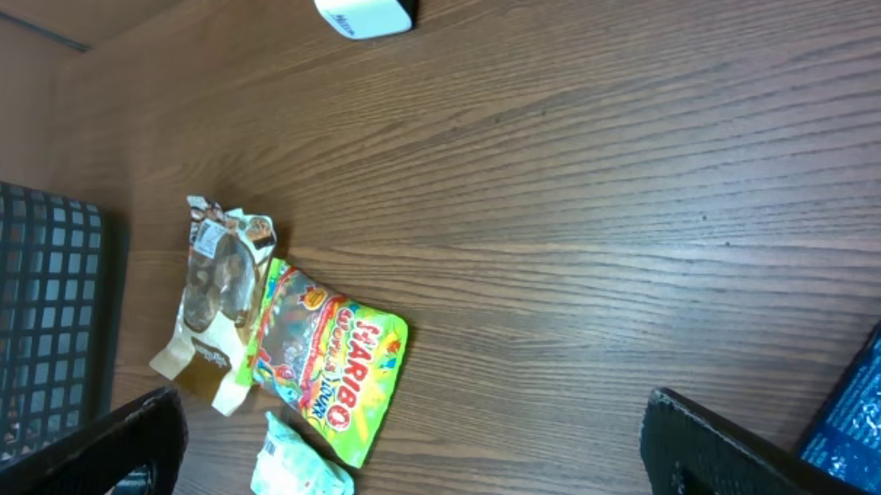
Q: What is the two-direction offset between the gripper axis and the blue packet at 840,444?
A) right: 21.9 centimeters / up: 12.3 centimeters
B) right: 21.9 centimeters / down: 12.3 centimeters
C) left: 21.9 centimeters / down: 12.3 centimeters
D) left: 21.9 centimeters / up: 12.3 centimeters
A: B)
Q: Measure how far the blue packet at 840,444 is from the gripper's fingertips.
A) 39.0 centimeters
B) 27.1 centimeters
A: B)
